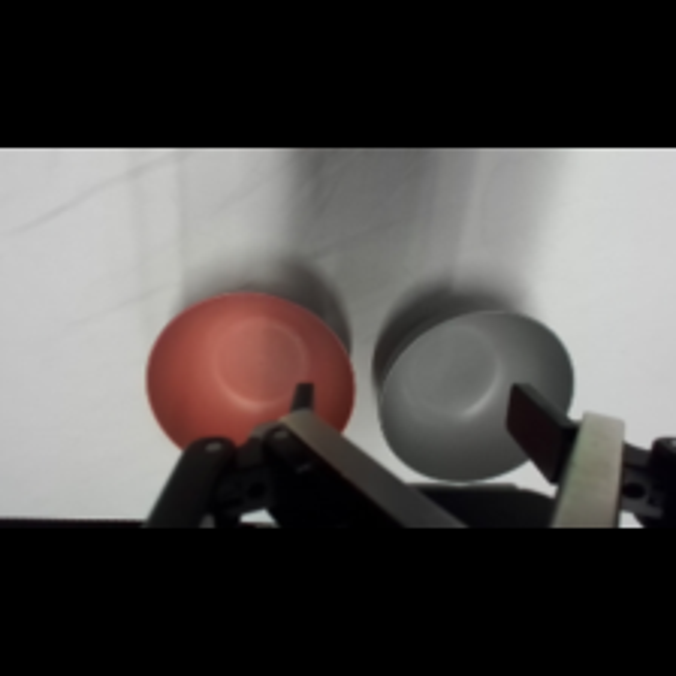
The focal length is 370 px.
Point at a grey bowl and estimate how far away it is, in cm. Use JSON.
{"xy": [475, 381], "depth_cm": 37.9}
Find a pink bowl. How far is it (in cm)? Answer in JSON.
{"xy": [248, 372], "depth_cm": 36.1}
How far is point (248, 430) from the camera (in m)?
0.371
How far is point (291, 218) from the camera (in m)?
0.317
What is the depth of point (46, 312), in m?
0.331
